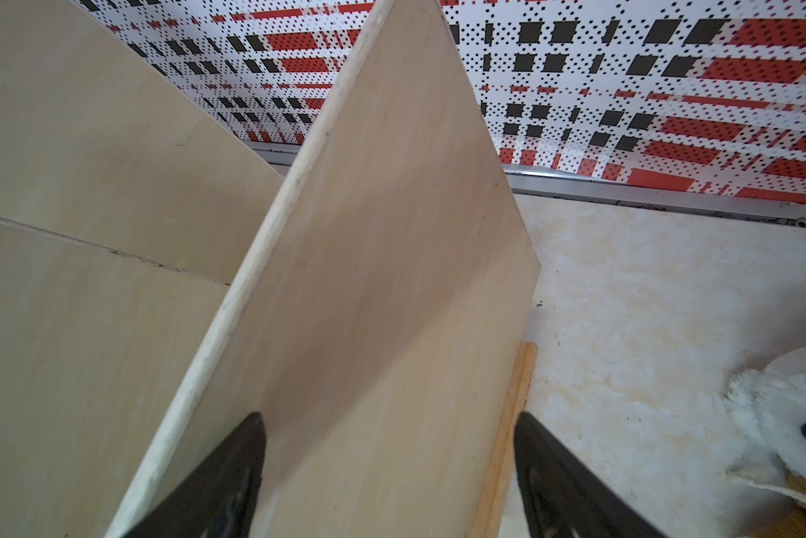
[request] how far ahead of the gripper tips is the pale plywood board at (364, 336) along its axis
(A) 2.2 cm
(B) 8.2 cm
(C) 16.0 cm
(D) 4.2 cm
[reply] D
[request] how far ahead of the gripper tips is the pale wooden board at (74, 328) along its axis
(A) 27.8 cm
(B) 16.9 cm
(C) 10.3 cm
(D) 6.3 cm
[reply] C
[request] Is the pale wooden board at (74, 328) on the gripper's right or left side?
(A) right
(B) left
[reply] B
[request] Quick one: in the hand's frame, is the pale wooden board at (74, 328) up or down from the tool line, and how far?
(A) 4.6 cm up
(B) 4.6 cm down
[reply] B
